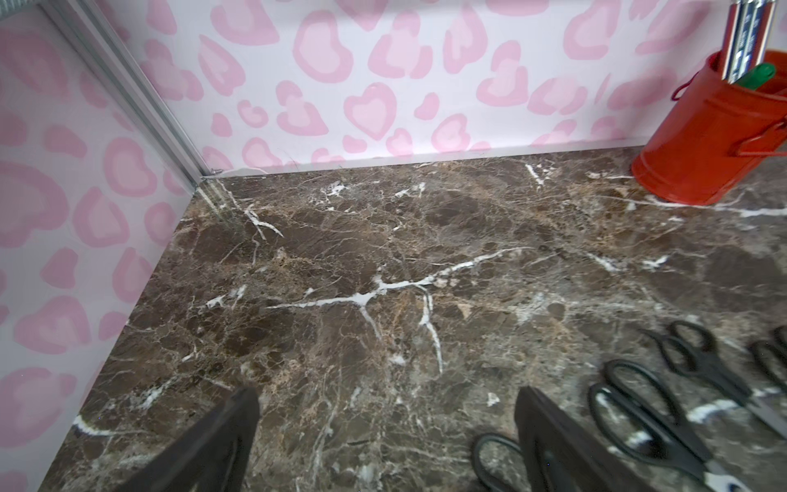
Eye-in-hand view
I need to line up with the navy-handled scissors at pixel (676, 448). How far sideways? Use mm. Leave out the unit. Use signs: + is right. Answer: +208
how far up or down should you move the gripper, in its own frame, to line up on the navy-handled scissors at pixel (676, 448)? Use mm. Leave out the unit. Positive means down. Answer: +120
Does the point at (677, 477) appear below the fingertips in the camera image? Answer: yes
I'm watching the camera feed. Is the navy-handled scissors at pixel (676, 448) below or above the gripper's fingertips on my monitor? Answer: below
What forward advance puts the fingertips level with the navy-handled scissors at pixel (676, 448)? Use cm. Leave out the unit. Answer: 5.1
